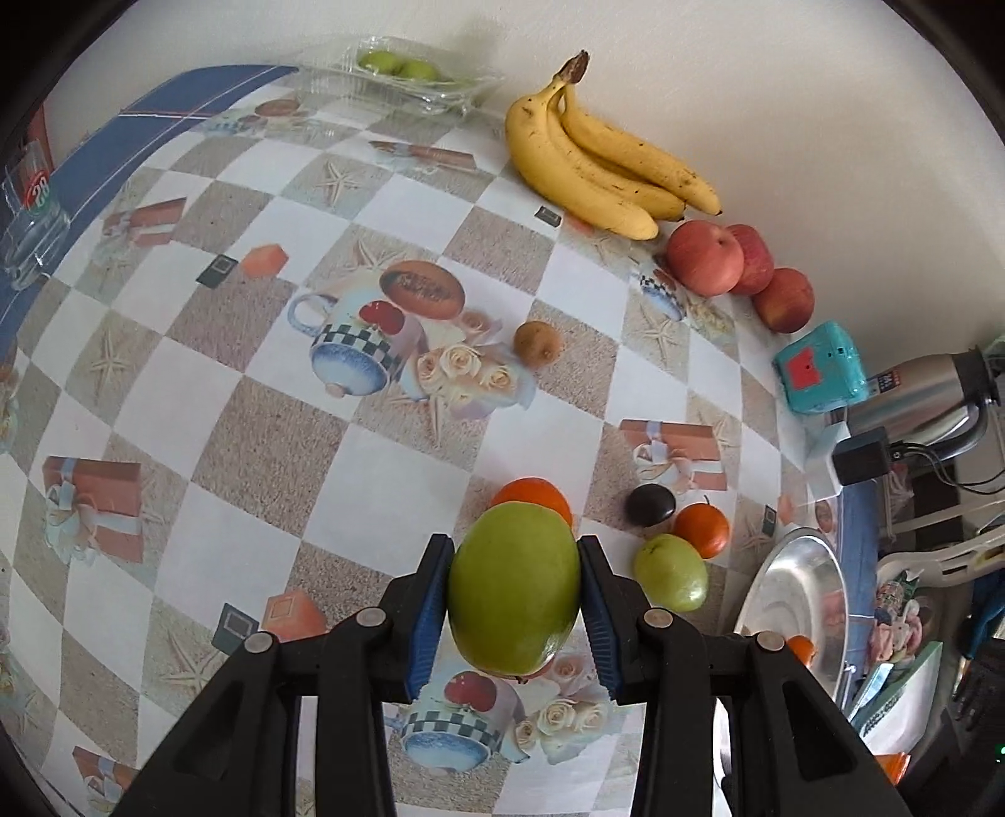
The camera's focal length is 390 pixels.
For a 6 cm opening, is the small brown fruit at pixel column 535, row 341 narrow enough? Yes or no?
Yes.

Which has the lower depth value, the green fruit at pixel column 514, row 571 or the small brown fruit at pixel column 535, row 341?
The green fruit.

